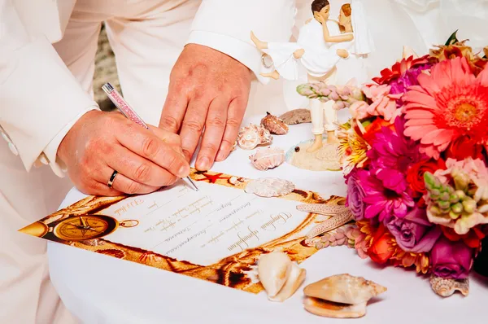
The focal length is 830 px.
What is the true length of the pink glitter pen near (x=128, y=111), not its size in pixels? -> 6.2 inches
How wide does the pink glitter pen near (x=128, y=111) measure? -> 0.5 inches
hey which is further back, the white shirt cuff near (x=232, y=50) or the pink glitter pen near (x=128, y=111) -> The white shirt cuff
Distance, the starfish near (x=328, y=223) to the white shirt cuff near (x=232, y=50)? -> 15.7 inches
